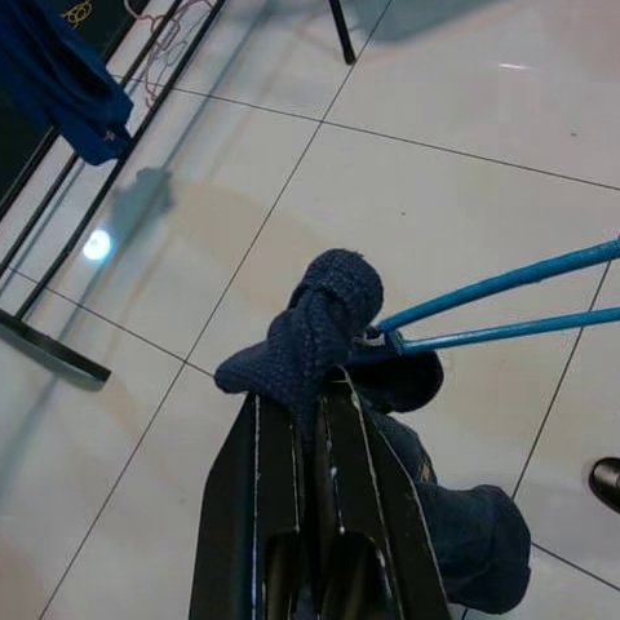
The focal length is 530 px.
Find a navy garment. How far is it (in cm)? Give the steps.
Position in the image: (60, 83)
Endpoints: (12, 93), (82, 40)
Size in pixels = √((82 - 12)² + (93 - 40)²) = 88 px
Actual size ≈ 14.2 cm
Depth = focal length × actual size / size in pixels = 530 × 14.2 / 88 = 85.5 cm
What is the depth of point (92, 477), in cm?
96.3
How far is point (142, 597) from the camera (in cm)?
86.1
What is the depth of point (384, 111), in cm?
104.9
